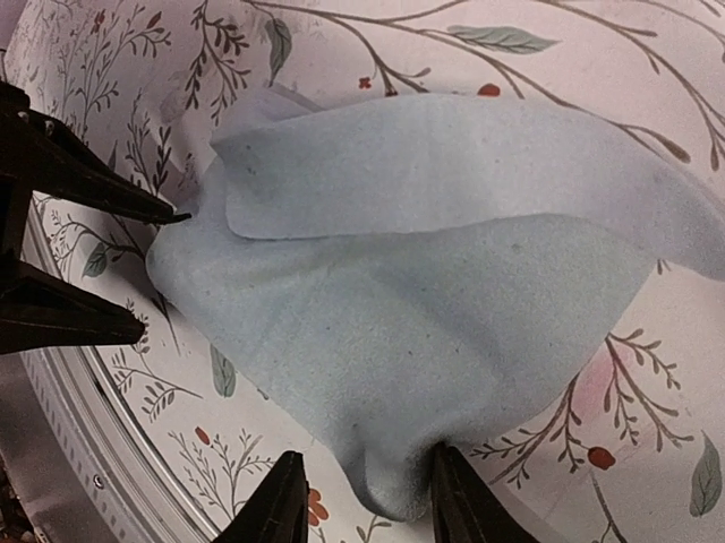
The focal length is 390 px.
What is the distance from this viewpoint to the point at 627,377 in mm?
75

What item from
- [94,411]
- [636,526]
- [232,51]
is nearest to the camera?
[636,526]

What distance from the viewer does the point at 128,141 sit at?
5.79 inches

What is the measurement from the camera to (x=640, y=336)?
74 mm

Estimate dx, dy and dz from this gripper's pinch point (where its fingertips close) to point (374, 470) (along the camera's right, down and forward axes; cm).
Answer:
(0.1, 0.6, 0.8)

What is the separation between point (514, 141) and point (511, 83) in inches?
0.71

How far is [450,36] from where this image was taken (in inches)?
3.49

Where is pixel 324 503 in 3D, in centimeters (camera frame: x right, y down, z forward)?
(-1.3, 7.8, 11.1)

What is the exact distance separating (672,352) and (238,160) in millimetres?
128

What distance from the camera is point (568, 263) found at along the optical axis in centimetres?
7.9

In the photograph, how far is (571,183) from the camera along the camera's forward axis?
76 millimetres

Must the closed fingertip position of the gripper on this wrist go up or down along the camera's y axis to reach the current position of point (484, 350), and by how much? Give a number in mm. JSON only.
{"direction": "up", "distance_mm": 33}

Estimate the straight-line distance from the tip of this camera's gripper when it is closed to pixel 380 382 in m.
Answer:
0.02

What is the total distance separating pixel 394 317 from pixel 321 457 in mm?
53

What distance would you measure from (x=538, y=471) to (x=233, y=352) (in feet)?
0.33

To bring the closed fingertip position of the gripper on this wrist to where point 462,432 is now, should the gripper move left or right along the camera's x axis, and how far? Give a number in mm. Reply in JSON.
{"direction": "right", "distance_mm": 24}

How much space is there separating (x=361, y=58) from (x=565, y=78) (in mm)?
56

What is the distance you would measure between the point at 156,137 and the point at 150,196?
4.2cm

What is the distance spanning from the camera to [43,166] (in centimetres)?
8.4

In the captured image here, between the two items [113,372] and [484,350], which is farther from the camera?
[113,372]

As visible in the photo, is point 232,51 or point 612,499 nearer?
point 612,499

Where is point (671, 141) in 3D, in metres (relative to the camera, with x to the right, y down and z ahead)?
(0.072, -0.030, 0.068)

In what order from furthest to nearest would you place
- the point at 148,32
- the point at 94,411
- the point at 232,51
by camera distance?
the point at 94,411
the point at 148,32
the point at 232,51

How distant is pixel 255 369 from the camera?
0.12m

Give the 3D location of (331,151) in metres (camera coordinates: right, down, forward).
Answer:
(-0.008, -0.030, 0.095)

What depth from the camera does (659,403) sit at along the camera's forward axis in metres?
0.07
